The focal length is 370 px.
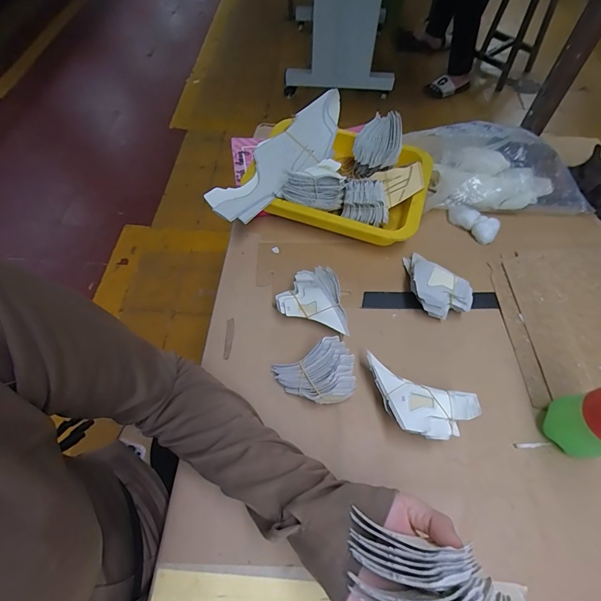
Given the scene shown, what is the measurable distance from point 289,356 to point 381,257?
0.649ft

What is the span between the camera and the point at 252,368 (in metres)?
0.440

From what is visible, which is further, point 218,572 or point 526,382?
point 526,382

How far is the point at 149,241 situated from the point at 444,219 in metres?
1.169

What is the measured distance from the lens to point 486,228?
1.711 ft

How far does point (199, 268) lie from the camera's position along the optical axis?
53.29 inches

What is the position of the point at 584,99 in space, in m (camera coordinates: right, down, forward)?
(1.420, -1.005, 1.831)

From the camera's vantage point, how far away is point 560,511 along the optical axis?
36.2cm

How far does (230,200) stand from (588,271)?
1.617 ft

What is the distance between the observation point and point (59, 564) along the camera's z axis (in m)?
0.216

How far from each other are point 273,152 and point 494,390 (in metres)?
0.424

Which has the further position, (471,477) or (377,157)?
(377,157)

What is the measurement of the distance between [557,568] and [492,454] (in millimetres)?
104

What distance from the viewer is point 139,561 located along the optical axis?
376mm

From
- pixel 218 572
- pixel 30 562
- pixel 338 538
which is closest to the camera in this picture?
pixel 30 562

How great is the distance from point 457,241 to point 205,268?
996 mm

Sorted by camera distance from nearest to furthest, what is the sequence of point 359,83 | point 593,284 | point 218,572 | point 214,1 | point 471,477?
point 218,572 < point 471,477 < point 593,284 < point 359,83 < point 214,1

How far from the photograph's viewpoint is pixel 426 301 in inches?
17.60

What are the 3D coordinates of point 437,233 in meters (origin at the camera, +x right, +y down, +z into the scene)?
(0.205, -0.101, 0.548)

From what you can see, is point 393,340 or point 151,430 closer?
point 151,430

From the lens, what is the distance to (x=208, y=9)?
202.7 centimetres

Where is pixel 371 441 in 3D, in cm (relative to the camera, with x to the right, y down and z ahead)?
(7.7, 15.3, 39.8)

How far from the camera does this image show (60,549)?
0.714 ft
